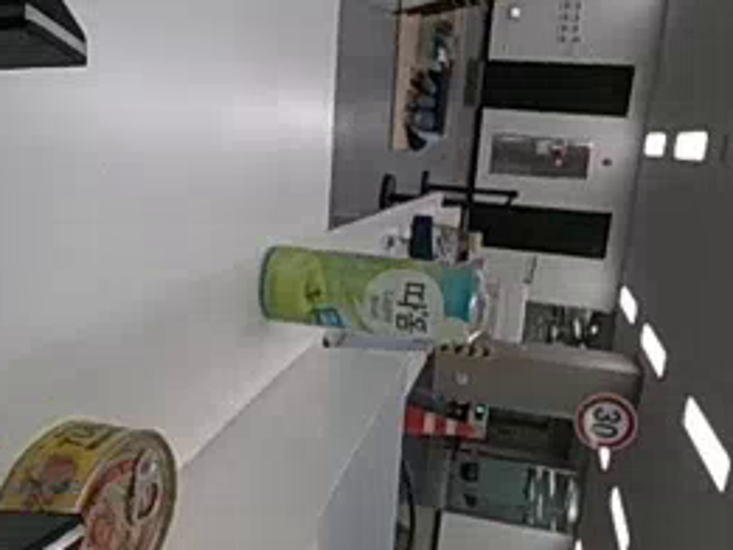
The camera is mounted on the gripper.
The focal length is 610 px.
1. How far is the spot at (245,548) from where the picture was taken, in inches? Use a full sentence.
The camera is separated from the spot at (245,548) by 12.2 in.
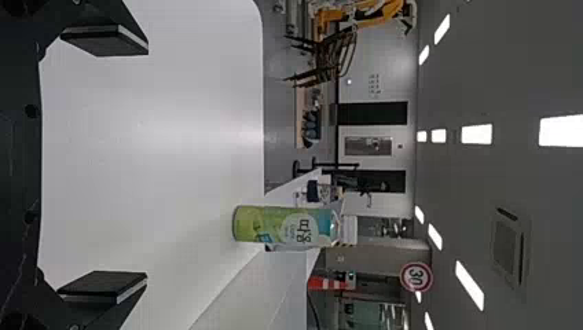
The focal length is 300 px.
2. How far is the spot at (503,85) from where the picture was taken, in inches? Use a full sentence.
The camera is separated from the spot at (503,85) by 150.3 in.
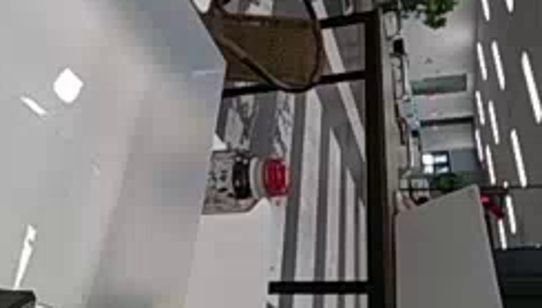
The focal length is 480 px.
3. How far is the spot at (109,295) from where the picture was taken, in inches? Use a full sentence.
The camera is separated from the spot at (109,295) by 14.8 in.
